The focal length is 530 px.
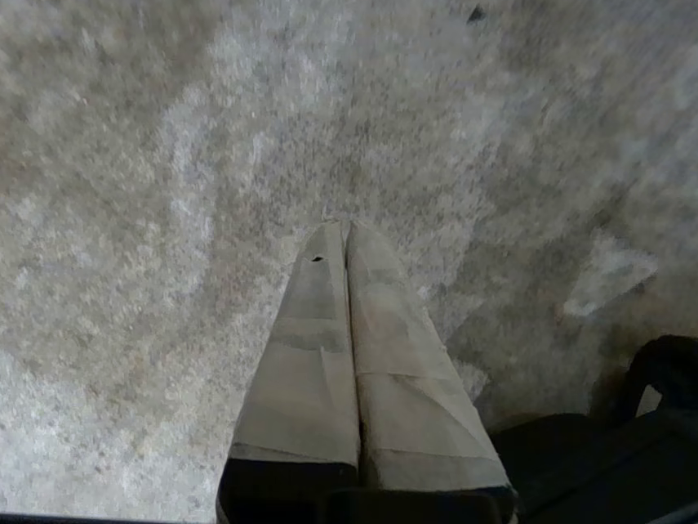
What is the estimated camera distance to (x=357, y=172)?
46.6 cm

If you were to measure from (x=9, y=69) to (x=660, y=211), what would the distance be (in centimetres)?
58.0

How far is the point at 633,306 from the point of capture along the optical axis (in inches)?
20.26

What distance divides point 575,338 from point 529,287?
0.232 feet

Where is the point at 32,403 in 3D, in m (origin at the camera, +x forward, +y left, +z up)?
(0.509, 0.326, -0.146)

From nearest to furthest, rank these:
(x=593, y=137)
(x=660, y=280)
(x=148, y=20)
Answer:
(x=148, y=20), (x=593, y=137), (x=660, y=280)

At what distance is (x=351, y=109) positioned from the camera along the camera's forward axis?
1.480ft

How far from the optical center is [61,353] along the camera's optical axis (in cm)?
49.5

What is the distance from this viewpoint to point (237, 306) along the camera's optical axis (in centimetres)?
49.2

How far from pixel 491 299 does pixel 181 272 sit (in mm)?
290

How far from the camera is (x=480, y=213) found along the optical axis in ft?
1.583

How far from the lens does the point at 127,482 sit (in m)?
0.539

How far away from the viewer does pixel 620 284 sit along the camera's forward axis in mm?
508

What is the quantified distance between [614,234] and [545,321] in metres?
0.098

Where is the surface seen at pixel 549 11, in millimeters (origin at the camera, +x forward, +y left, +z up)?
(440, -159, 200)

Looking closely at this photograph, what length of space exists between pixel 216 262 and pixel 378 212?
154mm

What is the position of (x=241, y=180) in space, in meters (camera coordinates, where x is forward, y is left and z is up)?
(0.461, 0.096, 0.072)

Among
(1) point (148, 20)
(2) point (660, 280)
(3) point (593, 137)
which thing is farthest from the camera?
(2) point (660, 280)

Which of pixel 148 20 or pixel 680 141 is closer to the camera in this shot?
pixel 148 20

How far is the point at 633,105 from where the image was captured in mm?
465

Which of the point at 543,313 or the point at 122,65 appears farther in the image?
the point at 543,313

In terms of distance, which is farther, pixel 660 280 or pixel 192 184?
pixel 660 280

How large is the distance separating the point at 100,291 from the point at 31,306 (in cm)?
7.2
